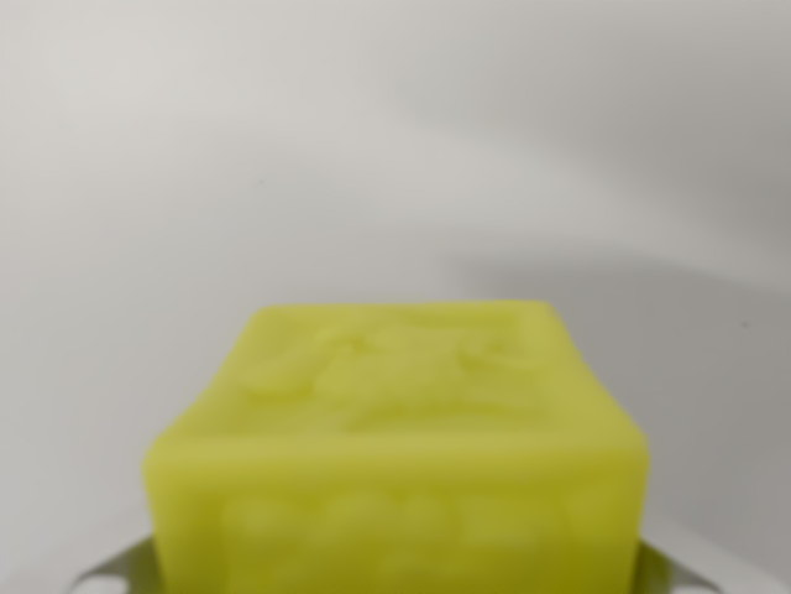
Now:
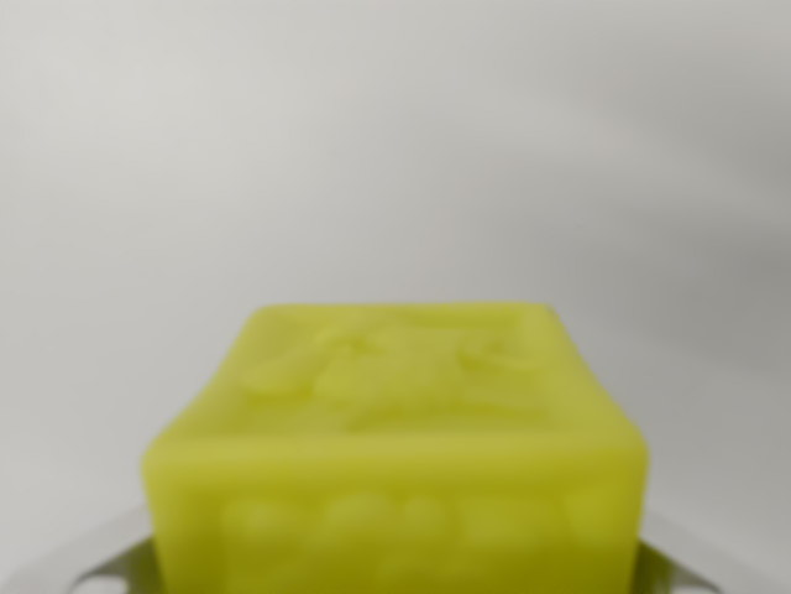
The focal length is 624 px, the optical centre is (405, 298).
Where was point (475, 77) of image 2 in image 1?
[544, 29]
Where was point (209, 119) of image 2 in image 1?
[2, 119]
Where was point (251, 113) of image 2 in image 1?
[86, 105]
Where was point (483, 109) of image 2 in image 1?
[560, 96]
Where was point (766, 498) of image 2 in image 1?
out of view
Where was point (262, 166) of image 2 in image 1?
[115, 211]
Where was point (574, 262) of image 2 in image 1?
[727, 393]
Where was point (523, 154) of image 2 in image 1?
[637, 186]
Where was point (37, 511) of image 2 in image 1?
out of view
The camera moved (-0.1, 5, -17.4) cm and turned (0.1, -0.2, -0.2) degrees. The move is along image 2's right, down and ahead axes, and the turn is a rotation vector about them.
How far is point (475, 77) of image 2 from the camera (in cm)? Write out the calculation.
Match in image 1: (544, 29)
Lens distortion: small
Without the rotation = (544, 29) rotated by (-0.1, 0.2, 0.2) degrees = (547, 31)
Shift in x = 547 - 475 = 72 px
Pixels from centre = 547 - 405 = 142 px
Depth = (focal length * move right - pixels from centre * move ahead) / shift = (624 * (-0.1) - 142 * (-17.4)) / 72 = (-62.4 - (-2470.8)) / 72 = 2408.4 / 72 = 33.5 cm
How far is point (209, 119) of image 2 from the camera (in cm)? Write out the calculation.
Match in image 1: (2, 119)
Lens distortion: small
Without the rotation = (2, 119) rotated by (-0.1, 0.2, 0.2) degrees = (6, 119)
Shift in x = 6 - 209 = -203 px
Pixels from centre = 6 - 405 = -399 px
Depth = (focal length * move right - pixels from centre * move ahead) / shift = (624 * (-0.1) - (-399) * (-17.4)) / (-203) = (-62.4 - 6942.6) / (-203) = -7005 / (-203) = 34.5 cm
